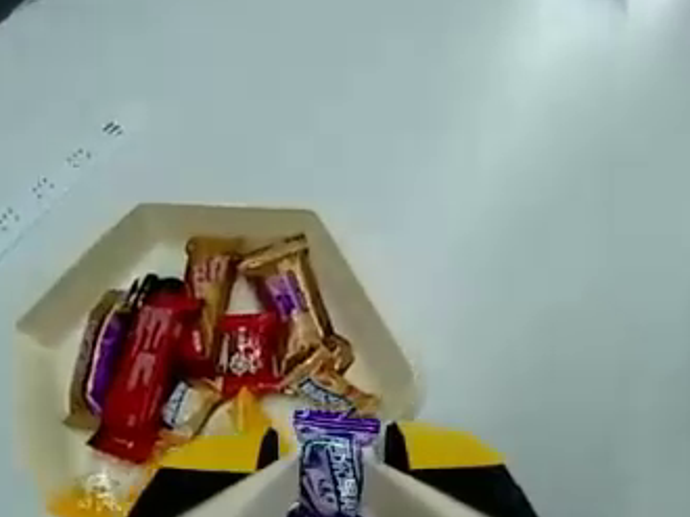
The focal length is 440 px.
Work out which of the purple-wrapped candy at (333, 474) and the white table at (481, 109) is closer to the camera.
the purple-wrapped candy

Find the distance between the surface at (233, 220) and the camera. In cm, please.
25.2 centimetres

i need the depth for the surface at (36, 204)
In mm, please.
292 millimetres

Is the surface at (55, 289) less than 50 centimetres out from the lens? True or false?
true

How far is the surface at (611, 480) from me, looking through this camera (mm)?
189 millimetres

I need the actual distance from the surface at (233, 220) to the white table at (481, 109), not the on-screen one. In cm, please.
24.2 centimetres

